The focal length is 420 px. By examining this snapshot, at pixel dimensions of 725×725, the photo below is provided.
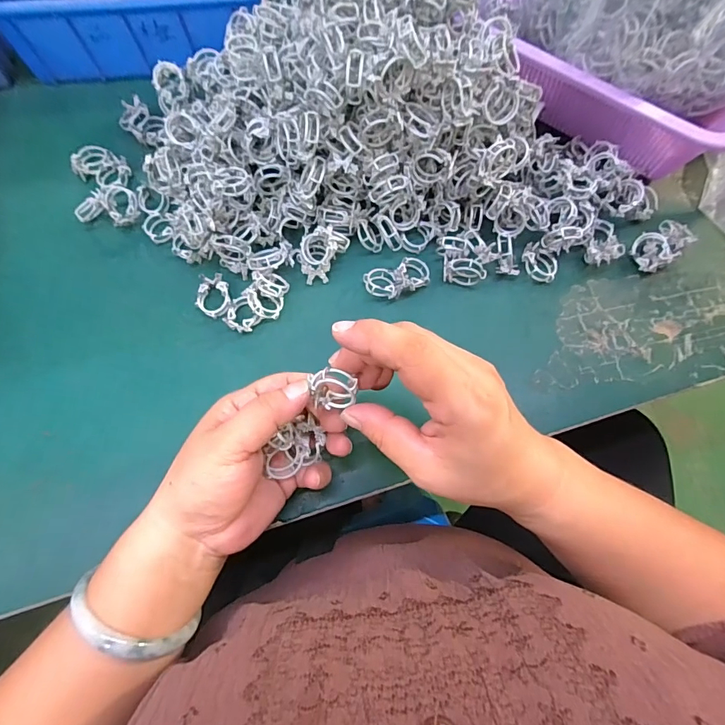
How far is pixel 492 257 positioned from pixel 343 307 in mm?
122

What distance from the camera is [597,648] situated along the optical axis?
0.567 ft

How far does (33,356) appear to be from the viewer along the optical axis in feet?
1.076

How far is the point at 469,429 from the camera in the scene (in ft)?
0.621

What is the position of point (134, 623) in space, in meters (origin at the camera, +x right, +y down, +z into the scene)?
(-0.115, 0.132, 0.213)

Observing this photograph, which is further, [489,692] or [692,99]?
[692,99]

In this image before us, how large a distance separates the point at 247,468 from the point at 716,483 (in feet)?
4.029

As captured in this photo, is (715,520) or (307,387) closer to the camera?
(307,387)

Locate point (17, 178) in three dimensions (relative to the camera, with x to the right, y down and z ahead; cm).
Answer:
(-31.5, -16.8, 38.5)

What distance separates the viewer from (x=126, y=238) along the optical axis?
1.184ft

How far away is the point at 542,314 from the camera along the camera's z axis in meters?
0.335

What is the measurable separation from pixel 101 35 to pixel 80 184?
13.1 centimetres

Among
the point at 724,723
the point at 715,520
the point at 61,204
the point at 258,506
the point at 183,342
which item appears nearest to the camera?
the point at 724,723

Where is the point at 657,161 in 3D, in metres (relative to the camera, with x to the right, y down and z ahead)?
(0.241, -0.164, 0.345)

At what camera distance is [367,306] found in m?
0.341

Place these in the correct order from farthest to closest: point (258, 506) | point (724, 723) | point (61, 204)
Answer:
point (61, 204)
point (258, 506)
point (724, 723)

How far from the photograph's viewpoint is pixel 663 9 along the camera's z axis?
0.310m

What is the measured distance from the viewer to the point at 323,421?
25.9 cm

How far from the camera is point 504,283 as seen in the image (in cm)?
34.5

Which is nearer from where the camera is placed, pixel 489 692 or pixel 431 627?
pixel 489 692

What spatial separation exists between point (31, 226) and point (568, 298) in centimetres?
46.2

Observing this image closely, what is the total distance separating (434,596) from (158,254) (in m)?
0.326

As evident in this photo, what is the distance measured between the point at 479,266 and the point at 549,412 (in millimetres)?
122
